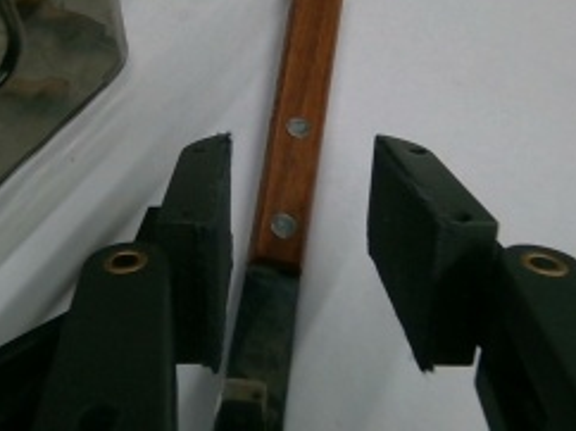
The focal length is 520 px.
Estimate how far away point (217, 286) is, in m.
0.074
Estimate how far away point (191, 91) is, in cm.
14.9
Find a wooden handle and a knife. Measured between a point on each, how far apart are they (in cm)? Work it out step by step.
Wooden handle: at (289, 153), depth ≈ 13.1 cm
Knife: at (251, 408), depth ≈ 9.6 cm
Gap in the image plane ≈ 4.8 cm
Depth gap = 13.1 - 9.6 = 3.5 cm
Distance = √(gap in the image plane² + depth gap²) = √(4.8² + 3.5²) = 5.9 cm
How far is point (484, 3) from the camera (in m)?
0.179
